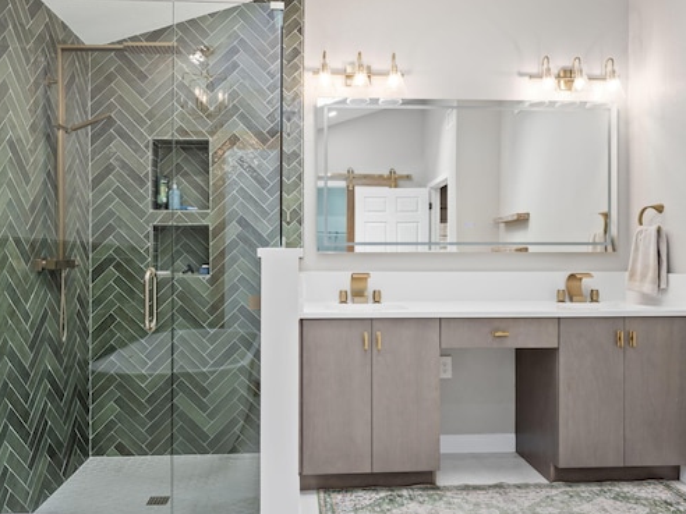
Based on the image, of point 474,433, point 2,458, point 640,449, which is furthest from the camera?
point 474,433

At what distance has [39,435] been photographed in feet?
6.89

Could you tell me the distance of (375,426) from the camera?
277 cm

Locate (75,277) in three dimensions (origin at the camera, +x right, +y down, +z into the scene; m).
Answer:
(-0.97, 0.08, 2.14)

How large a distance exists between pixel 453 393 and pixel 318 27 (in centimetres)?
217

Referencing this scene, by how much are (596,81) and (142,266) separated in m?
2.75

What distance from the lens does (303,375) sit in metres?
2.75

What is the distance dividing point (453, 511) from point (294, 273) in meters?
1.36

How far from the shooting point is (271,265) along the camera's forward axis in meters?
1.94

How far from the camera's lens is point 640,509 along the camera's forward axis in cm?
259

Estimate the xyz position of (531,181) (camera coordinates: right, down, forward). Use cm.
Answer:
(105, -42, 336)

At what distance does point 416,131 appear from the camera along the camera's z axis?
10.9 feet

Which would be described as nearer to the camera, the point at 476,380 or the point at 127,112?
the point at 127,112

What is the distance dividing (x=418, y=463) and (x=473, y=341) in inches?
24.6

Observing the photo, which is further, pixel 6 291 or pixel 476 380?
pixel 476 380

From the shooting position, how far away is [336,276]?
3.28m

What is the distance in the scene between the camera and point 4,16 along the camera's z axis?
206 cm

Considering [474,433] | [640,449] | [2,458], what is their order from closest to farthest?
[2,458] < [640,449] < [474,433]

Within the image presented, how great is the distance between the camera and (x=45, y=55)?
2.11 meters

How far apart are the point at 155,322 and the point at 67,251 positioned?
1.42 feet

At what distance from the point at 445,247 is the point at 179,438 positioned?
1.88 m

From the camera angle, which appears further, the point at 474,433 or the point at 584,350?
the point at 474,433

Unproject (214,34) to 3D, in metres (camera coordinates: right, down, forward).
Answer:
(-0.45, -0.77, 2.08)
